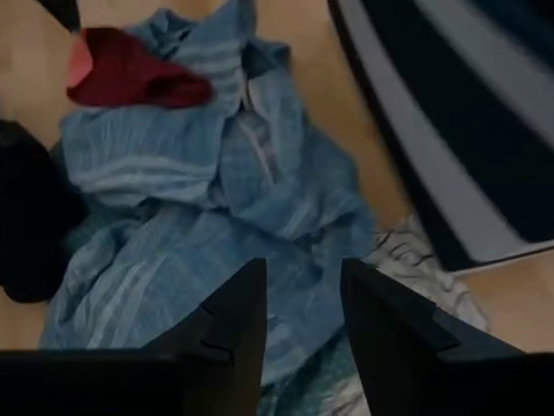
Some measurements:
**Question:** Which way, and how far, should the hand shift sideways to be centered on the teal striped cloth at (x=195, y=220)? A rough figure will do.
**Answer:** 0.06 meters left

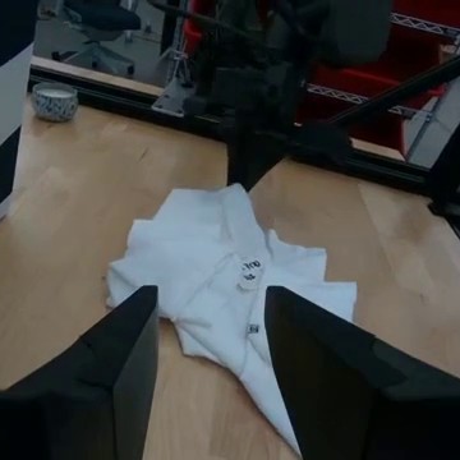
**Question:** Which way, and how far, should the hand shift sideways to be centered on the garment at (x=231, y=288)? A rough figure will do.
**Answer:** 0.03 meters right

